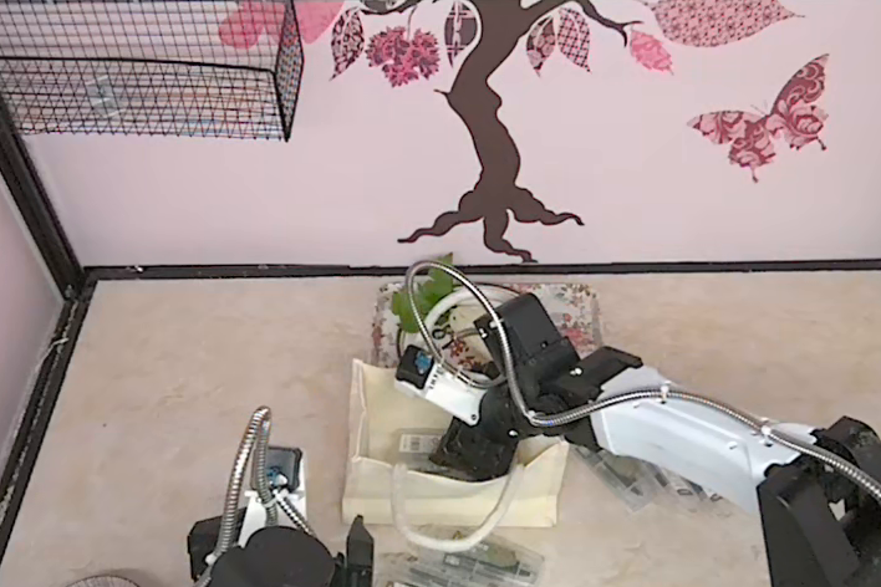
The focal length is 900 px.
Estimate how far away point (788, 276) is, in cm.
123.4
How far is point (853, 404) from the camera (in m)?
1.087
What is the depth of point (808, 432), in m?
0.597
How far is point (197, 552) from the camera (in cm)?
67.8
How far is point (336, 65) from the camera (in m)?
1.050
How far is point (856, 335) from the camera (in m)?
1.174
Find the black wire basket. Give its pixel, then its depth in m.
(9, 52), 0.977 m
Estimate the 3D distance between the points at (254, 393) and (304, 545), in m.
0.561
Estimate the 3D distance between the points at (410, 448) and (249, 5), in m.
0.499
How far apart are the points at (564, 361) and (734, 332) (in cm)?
46.6
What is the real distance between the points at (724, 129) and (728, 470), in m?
0.660
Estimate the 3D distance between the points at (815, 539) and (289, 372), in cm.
72.8
